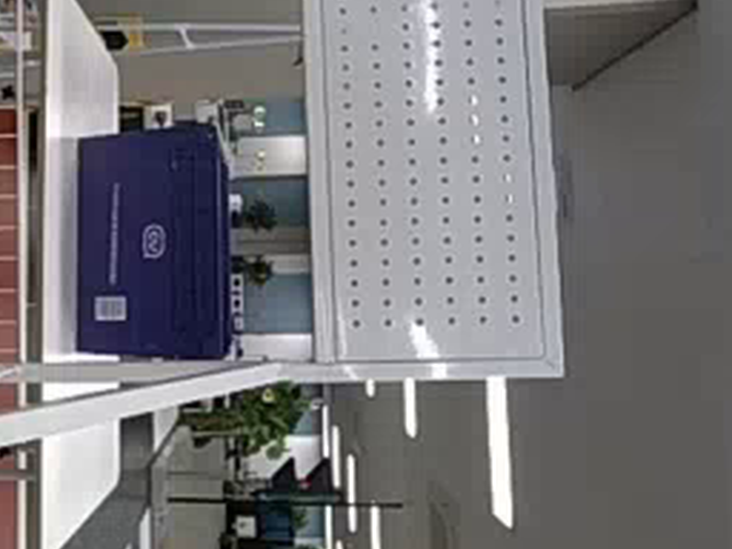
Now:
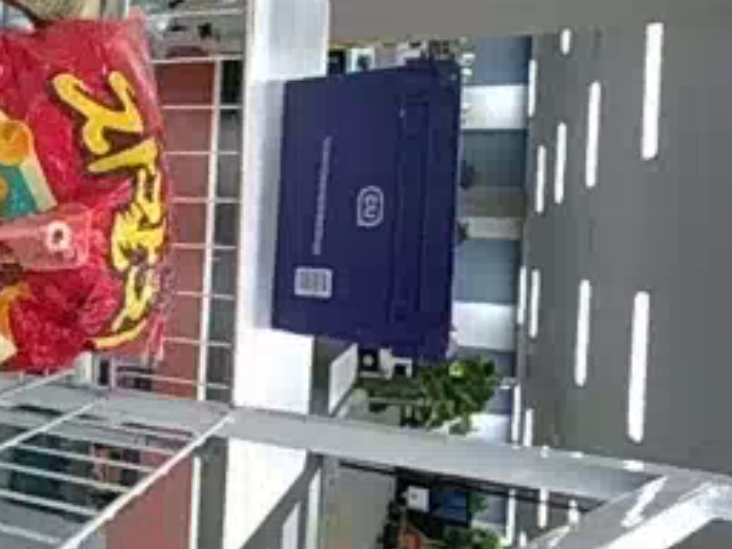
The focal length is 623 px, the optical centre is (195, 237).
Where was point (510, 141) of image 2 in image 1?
[297, 185]
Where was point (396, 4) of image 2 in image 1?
[180, 70]
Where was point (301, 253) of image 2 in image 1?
[99, 283]
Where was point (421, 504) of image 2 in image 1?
[249, 532]
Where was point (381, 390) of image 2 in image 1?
[203, 424]
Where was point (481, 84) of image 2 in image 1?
[274, 134]
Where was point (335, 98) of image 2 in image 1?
[120, 153]
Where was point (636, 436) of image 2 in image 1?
[412, 432]
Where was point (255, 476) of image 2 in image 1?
[70, 483]
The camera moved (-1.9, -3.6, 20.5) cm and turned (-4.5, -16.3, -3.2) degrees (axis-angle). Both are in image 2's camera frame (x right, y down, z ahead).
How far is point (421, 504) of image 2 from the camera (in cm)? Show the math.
In image 1: (249, 532)
Lens distortion: small
Without the rotation = (249, 532) rotated by (4.5, 16.3, 3.2) degrees = (416, 498)
Disparity in y = 498 - 504 = -6 px, too small to triangulate
Depth by eye ≈ 832.8 cm
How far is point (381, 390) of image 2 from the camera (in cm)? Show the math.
In image 1: (203, 424)
Lens distortion: small
Without the rotation = (203, 424) rotated by (4.5, 16.3, 3.2) degrees = (374, 383)
Disparity in x = 374 - 381 = -7 px, too small to triangulate
Depth by eye ≈ 744.4 cm
